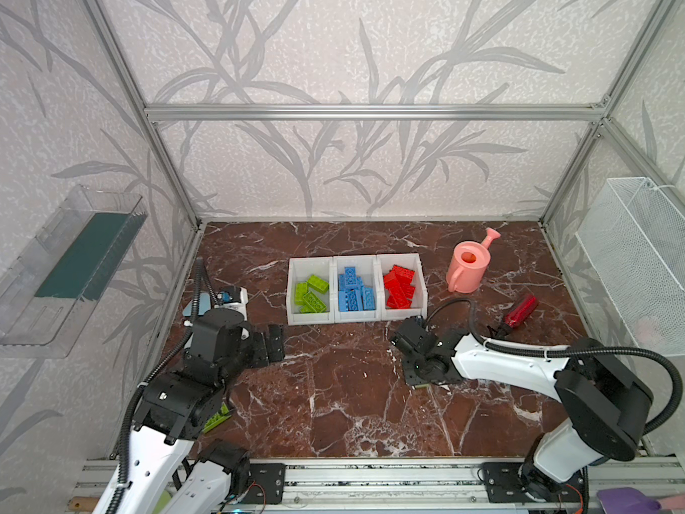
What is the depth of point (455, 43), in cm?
86.1
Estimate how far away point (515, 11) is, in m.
0.81
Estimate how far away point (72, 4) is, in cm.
74.4
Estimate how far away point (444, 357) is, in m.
0.62
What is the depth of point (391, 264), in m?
1.06
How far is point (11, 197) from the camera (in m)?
0.61
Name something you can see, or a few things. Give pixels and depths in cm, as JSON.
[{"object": "white middle sorting bin", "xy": [363, 266], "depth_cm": 106.3}, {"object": "purple toy shovel pink handle", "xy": [629, 510], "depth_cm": 71.5}]
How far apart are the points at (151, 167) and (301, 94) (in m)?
0.47
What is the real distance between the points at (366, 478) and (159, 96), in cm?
102.6
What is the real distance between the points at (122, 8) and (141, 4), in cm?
4.6
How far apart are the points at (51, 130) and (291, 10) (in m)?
0.54
